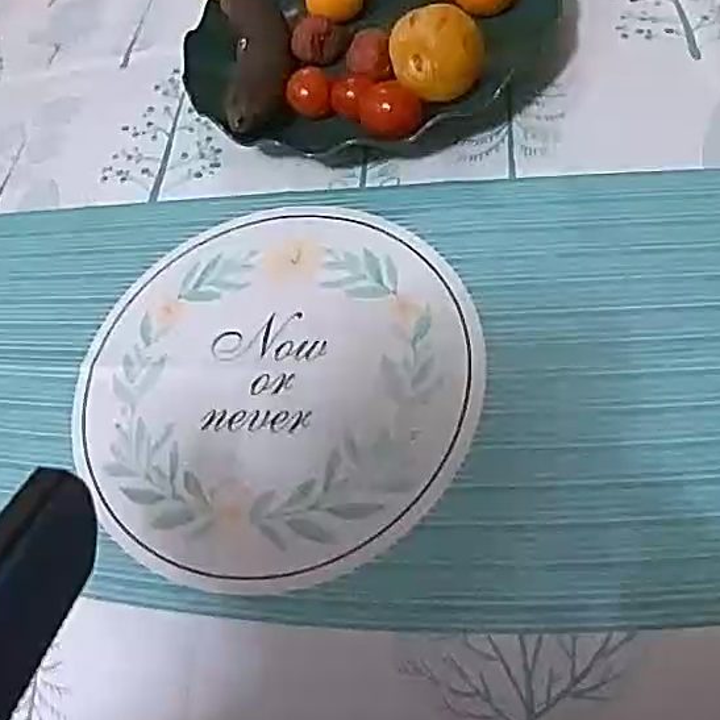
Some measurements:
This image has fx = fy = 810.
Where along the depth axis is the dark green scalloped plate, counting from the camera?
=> 46.7 centimetres
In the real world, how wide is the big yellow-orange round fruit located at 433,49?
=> 5.0 centimetres
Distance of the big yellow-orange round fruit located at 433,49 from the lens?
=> 42.5 centimetres
